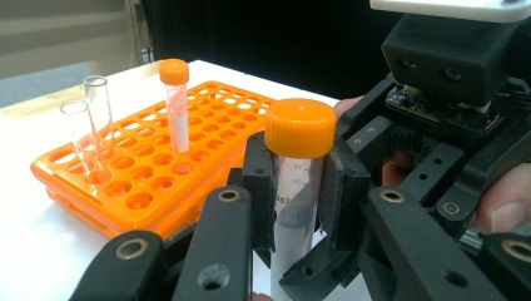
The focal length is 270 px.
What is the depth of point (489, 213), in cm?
10.2
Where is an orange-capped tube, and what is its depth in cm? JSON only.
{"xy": [172, 67], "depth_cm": 19.3}
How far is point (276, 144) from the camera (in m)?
0.089
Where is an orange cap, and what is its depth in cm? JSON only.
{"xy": [299, 131], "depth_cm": 8.4}
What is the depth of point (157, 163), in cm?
23.7
